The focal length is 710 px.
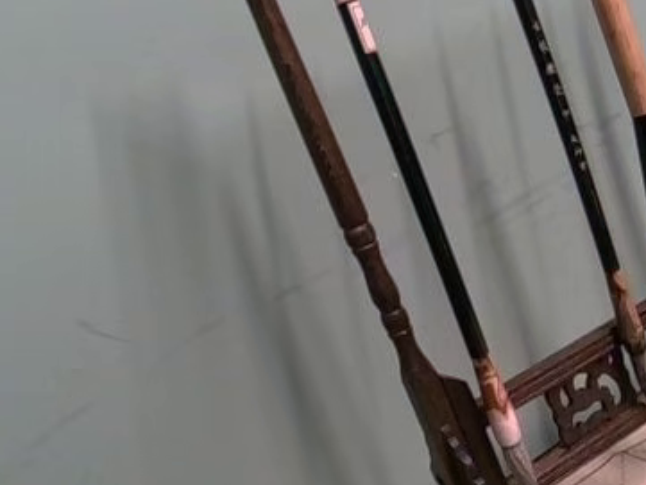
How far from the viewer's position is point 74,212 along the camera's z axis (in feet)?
1.157

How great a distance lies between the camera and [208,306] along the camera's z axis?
375 millimetres

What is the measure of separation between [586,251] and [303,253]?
178 mm

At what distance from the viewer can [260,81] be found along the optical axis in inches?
14.59

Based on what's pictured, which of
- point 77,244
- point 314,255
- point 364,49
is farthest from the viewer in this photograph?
point 314,255

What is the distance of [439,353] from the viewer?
1.329 ft

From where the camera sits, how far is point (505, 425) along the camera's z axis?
0.276 metres

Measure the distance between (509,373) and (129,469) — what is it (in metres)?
0.221

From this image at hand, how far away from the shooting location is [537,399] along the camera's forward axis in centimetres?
32.5

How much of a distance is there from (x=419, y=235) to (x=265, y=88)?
11.8 centimetres

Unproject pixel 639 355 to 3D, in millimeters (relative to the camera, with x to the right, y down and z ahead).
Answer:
(139, 49, 300)

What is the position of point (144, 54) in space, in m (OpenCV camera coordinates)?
(-0.087, -0.092, 0.355)

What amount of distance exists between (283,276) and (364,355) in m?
0.065

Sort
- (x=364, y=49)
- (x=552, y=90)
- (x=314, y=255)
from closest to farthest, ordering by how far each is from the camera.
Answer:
1. (x=364, y=49)
2. (x=552, y=90)
3. (x=314, y=255)

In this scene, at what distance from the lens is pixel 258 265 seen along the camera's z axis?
0.380m

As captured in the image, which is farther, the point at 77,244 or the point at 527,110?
the point at 527,110

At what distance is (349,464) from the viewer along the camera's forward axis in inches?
15.73

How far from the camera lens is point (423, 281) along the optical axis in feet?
1.329

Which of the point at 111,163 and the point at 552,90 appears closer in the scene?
the point at 552,90

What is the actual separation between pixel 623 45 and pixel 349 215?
14.5cm

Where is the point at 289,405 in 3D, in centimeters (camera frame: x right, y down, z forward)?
(-1.9, 9.1, 39.2)

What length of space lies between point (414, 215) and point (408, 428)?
0.405 ft
